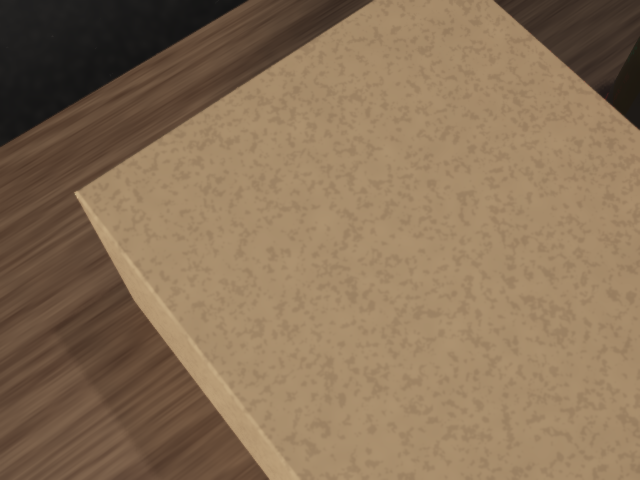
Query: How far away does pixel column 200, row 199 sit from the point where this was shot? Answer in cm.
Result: 22.2cm
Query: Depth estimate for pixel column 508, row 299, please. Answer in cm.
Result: 21.1cm
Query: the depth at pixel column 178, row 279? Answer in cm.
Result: 21.2cm
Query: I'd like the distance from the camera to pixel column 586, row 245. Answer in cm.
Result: 21.7cm
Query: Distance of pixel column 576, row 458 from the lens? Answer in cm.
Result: 19.4cm
